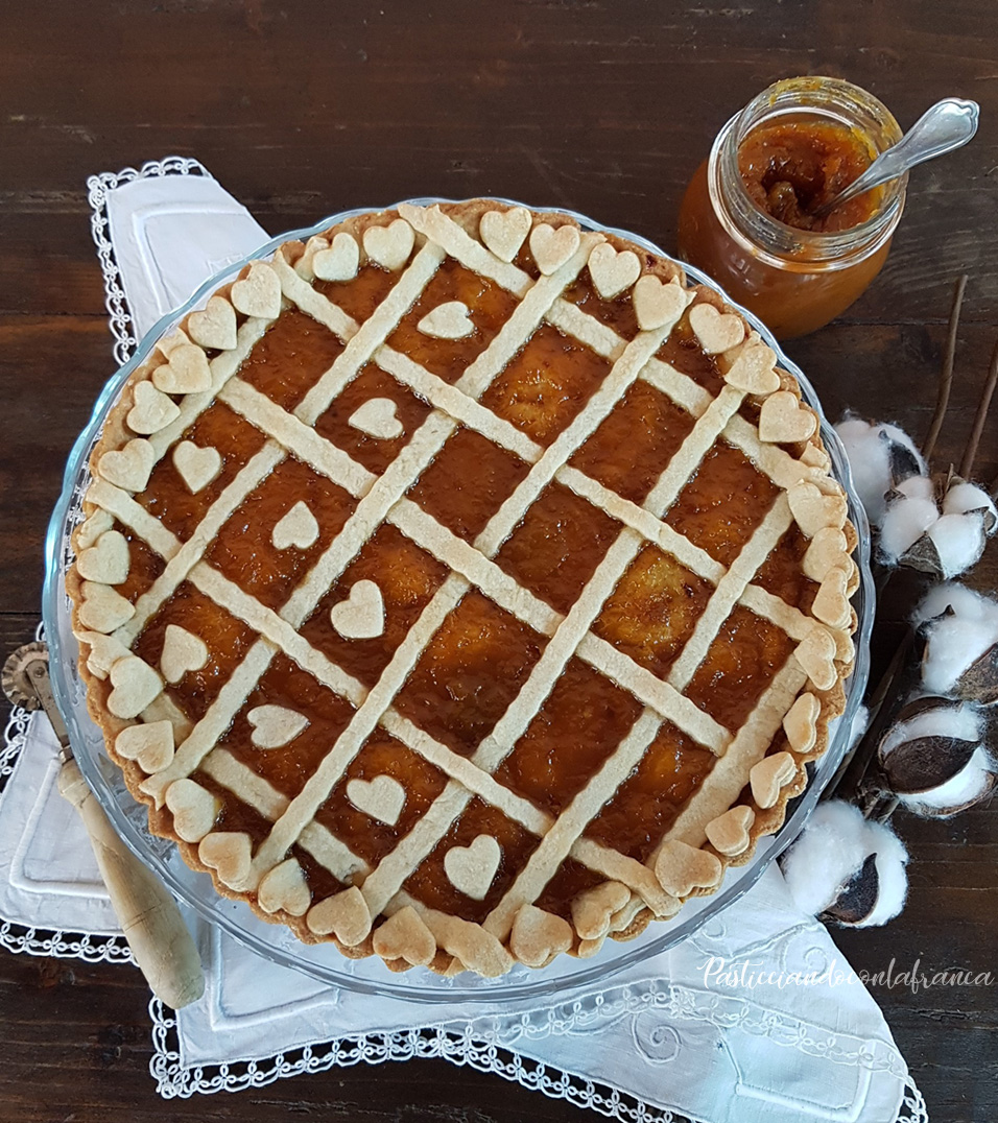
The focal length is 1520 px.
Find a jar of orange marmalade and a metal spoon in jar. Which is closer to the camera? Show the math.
Jar of orange marmalade: pixel (784, 201), depth ≈ 57.3 cm
Metal spoon in jar: pixel (915, 147), depth ≈ 51.9 cm
Comparison: 51.9 < 57.3
Closer: metal spoon in jar
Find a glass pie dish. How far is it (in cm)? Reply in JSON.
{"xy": [331, 957], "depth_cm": 55.7}
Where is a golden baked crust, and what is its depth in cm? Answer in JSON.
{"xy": [460, 588], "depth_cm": 51.9}
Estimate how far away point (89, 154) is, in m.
0.629
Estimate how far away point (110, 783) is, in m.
0.553
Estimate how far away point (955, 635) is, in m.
0.562
